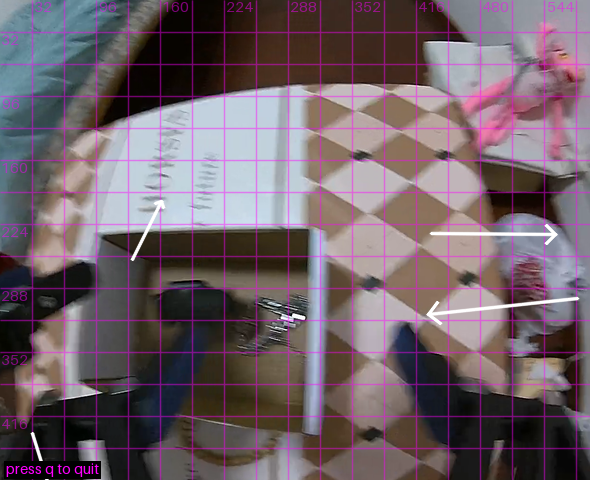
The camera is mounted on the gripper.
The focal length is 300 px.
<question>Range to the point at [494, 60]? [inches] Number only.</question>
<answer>22</answer>
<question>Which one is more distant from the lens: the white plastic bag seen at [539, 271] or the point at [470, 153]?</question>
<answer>white plastic bag seen at [539, 271]</answer>
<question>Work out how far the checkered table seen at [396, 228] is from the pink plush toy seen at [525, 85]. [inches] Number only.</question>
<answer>24</answer>
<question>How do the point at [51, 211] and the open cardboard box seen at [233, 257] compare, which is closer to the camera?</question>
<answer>open cardboard box seen at [233, 257]</answer>
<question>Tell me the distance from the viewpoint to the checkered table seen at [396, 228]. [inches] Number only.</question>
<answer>9</answer>
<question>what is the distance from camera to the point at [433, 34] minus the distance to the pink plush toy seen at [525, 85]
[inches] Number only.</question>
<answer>20</answer>
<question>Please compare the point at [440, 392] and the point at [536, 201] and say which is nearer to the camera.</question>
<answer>point at [440, 392]</answer>
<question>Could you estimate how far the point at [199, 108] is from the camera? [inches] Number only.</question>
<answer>13</answer>
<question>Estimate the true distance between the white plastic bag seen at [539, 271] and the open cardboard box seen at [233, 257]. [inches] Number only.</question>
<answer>22</answer>
